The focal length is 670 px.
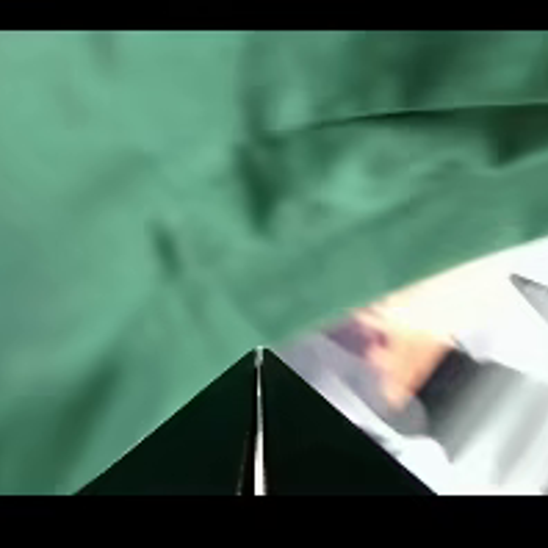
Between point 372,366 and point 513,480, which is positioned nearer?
point 372,366

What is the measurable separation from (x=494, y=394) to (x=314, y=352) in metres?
0.197

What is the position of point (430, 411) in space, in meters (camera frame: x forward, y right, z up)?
(0.424, 0.099, -0.087)

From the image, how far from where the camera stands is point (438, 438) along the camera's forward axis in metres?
0.436

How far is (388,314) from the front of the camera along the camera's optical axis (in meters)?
0.355

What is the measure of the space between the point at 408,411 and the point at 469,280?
3.43 inches

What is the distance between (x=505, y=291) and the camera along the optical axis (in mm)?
442

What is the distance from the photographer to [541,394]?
19.98 inches

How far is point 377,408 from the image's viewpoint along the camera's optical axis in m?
0.379

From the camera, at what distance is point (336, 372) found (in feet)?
1.111

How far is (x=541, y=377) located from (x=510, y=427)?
0.158 feet

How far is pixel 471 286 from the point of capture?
410 mm

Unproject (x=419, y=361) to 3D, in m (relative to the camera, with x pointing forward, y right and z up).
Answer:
(0.394, 0.085, -0.051)

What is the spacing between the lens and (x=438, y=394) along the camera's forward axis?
42.4 centimetres

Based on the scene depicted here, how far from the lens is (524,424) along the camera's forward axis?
0.497 meters

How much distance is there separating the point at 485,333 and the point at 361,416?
12.4 cm

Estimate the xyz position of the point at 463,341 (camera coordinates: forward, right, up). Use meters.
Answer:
(0.425, 0.120, -0.043)

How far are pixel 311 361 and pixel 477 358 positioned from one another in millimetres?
172

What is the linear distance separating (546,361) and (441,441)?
12.0 centimetres
